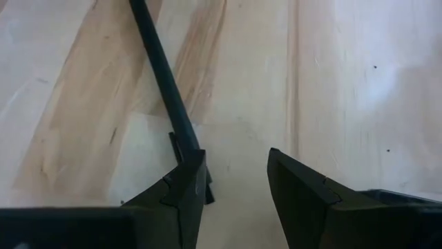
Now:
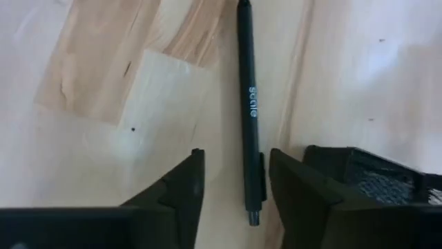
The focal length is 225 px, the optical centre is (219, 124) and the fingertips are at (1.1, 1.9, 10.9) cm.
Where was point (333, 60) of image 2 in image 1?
[330, 94]
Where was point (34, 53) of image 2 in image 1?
[16, 135]
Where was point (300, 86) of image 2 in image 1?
[300, 129]
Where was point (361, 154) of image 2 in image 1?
[389, 196]
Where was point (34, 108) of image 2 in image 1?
[12, 193]
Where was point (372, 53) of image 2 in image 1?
[369, 80]
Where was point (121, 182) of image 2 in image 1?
out of view
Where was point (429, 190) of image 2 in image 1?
out of view
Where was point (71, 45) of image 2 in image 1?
[54, 121]
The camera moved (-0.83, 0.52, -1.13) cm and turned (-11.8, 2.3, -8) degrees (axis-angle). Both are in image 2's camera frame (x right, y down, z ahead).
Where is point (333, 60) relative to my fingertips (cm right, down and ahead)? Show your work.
Match in image 1: (330, 94)
Lens distortion: small
Without the rotation = (330, 94) rotated by (11.8, -2.3, 8) degrees = (330, 62)
Parallax in x = 330 − 333 = -3 px, too small to triangulate
Depth by eye ≈ 16.4 cm
Right of the camera = (x − centre x) × depth ÷ focal length = (333 − 219) × 16.4 ÷ 225 = 8.3 cm
Down from the camera = (y − centre y) × depth ÷ focal length = (60 − 124) × 16.4 ÷ 225 = -4.7 cm
Offset = (right, down, depth) − fingertips = (8.3, -4.7, 16.4) − (1.1, 1.9, 10.9) = (7.2, -6.6, 5.5) cm
Between the fingers? no
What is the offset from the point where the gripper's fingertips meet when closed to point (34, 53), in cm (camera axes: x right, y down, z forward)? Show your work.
Match in image 1: (16, 135)
Lens distortion: small
Without the rotation = (16, 135) rotated by (11.8, -2.3, 8) degrees = (-3, 57)
Parallax in x = -3 − 34 = -37 px
Pixels from centre = -3 − 219 = -222 px
Depth = (focal length × move right − pixels from centre × move ahead) ÷ parallax = (225 × (-0.83) − (-222) × (-1.13)) ÷ (-37) = (-186.75 − 250.86) ÷ (-37) = -437.61 ÷ (-37) = 11.8 cm
Right of the camera = (x − centre x) × depth ÷ focal length = (34 − 219) × 11.8 ÷ 225 = -9.7 cm
Down from the camera = (y − centre y) × depth ÷ focal length = (53 − 124) × 11.8 ÷ 225 = -3.7 cm
Offset = (right, down, depth) − fingertips = (-9.7, -3.7, 11.8) − (1.1, 1.9, 10.9) = (-10.8, -5.6, 0.9) cm
Between the fingers? no
